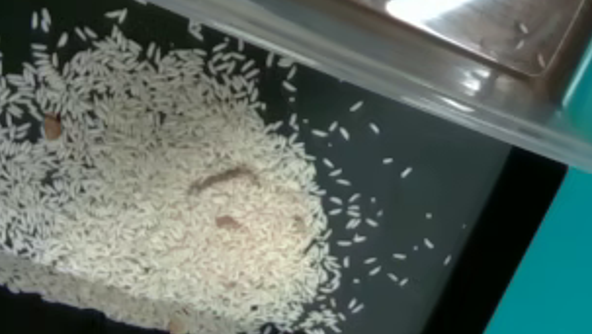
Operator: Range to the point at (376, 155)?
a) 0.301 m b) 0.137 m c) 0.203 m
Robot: a
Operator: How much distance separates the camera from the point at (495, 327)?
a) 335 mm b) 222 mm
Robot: a
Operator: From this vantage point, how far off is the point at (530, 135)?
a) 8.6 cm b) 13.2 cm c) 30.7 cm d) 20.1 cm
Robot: d
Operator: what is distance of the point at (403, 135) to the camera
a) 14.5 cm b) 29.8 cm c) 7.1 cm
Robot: b
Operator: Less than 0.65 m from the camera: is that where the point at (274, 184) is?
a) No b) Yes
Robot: b
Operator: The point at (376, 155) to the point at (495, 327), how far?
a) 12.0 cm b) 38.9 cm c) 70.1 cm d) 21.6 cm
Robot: a
